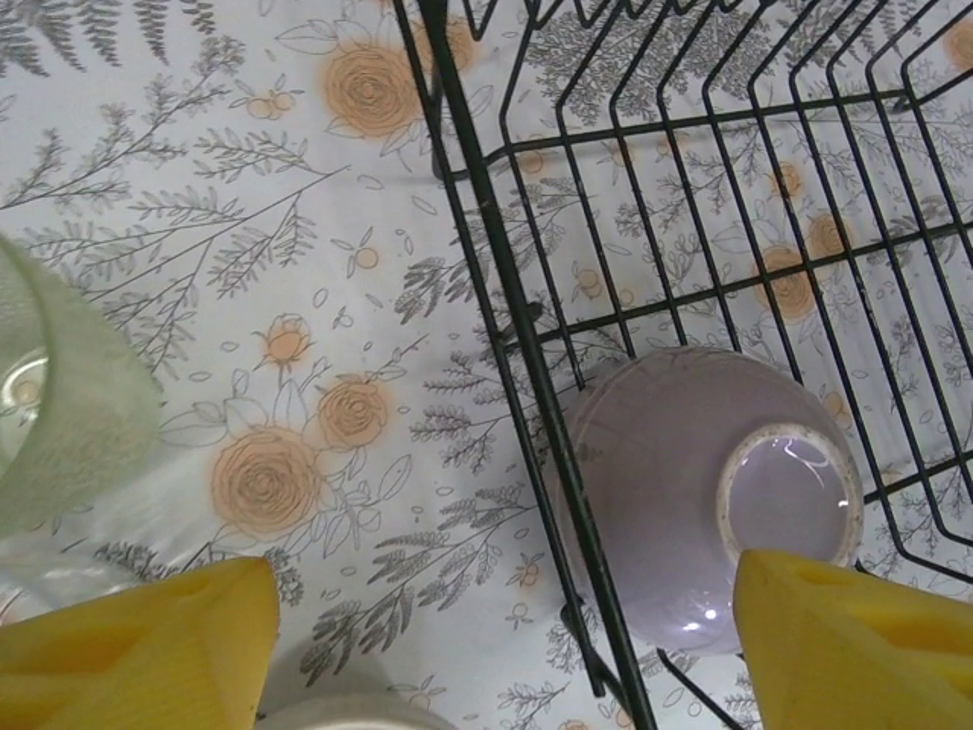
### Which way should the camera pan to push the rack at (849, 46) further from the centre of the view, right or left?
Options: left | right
left

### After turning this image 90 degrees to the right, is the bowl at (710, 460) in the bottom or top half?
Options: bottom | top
bottom

